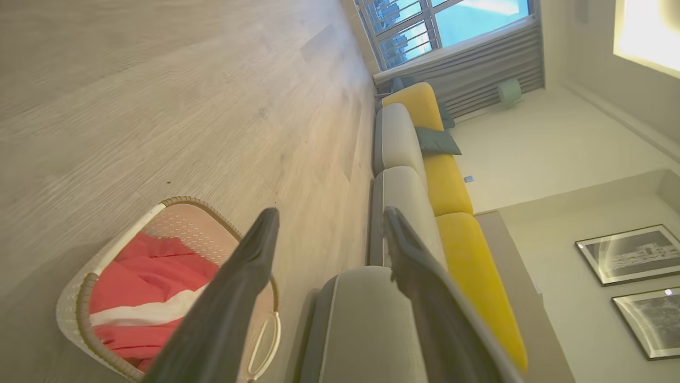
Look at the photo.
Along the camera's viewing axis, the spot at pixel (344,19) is 3.0 m out.
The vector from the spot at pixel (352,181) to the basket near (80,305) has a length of 1.4 m.
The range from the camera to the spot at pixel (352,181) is 1.6 m.
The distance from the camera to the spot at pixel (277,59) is 1.2 m.
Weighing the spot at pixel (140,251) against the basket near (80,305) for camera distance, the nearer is the basket near (80,305).
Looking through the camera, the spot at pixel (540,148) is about 2.7 m away.
